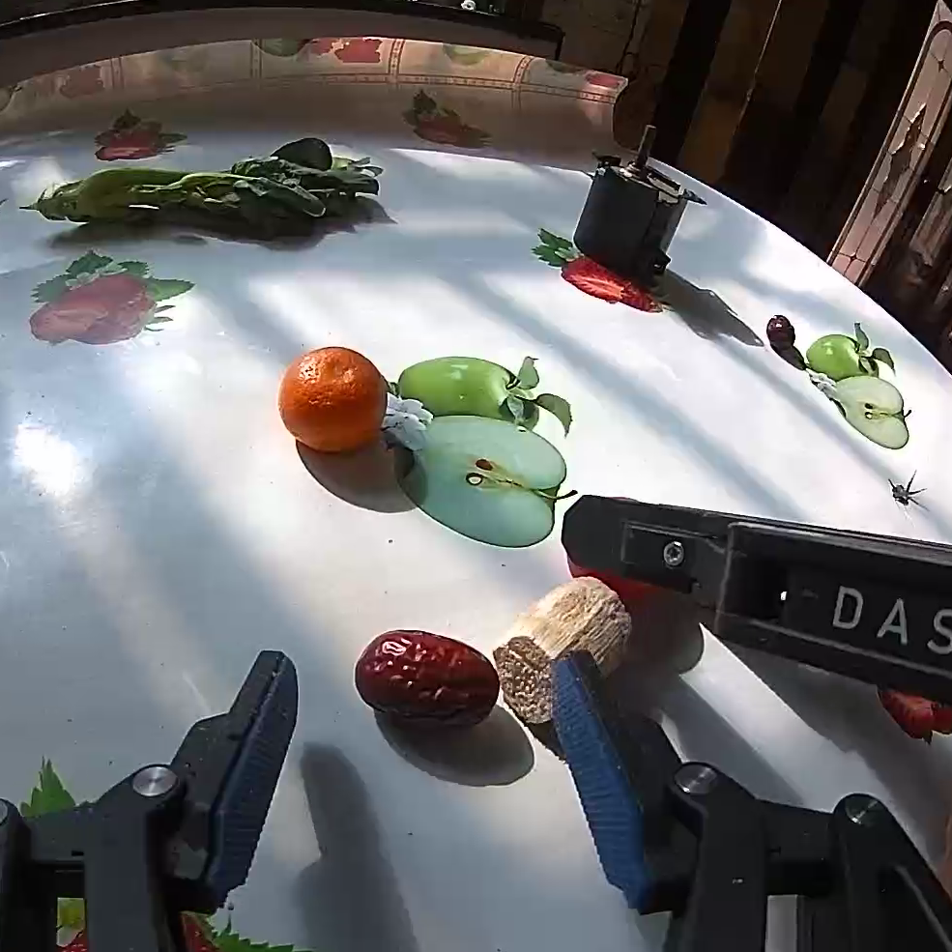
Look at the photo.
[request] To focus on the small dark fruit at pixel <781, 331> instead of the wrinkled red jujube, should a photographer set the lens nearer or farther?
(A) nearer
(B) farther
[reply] B
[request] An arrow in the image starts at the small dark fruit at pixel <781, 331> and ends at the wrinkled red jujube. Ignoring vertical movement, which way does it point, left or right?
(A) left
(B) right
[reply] A
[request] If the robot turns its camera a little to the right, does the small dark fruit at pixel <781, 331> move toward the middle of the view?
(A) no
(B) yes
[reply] B
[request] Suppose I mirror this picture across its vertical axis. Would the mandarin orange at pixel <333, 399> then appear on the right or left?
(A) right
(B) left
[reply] A
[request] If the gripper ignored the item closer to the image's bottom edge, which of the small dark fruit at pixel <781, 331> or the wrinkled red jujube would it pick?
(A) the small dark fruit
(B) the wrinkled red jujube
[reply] A
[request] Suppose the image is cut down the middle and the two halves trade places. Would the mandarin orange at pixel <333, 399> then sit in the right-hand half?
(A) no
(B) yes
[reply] B
